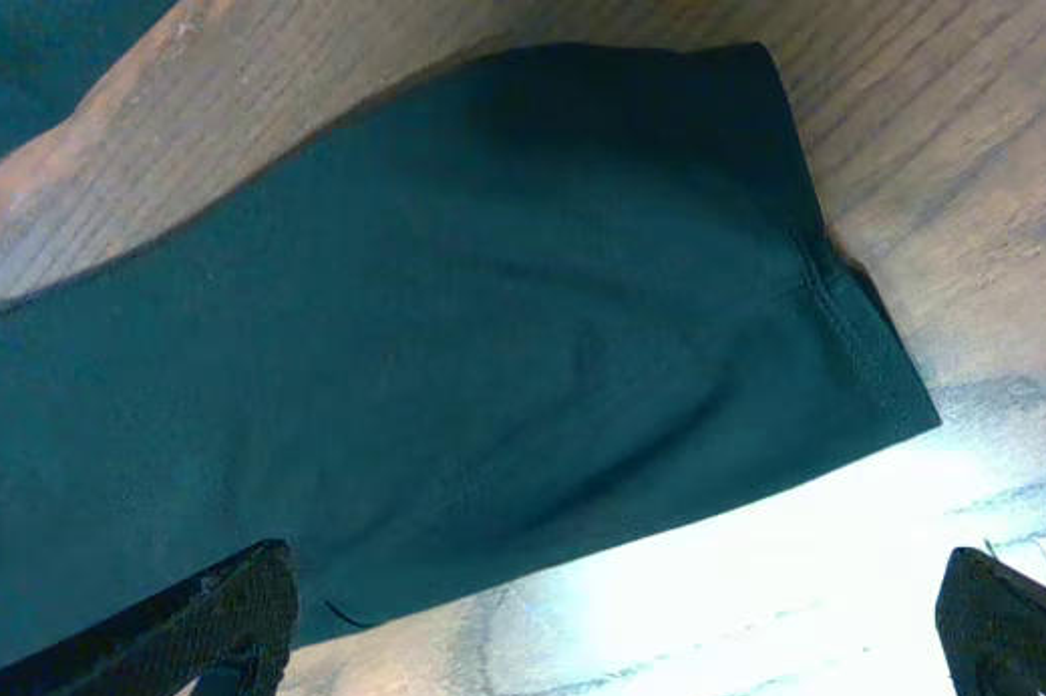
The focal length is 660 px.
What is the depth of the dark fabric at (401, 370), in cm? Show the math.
Actual size: about 14.5 cm
Edges: (325, 135), (472, 590)
Size in the image = sqrt((472 - 325)^2 + (590 - 135)^2) = 478 px
Depth = focal length * actual size / size in the image = 660 * 14.5 / 478 = 20.0 cm
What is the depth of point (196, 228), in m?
0.20
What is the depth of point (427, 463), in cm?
20.1
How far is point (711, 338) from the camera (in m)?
0.18
